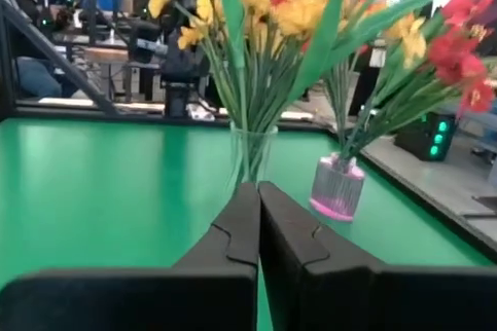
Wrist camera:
What's the minimum gripper opening that fits around the small pink vase? Roughly is fine.
0.07 meters

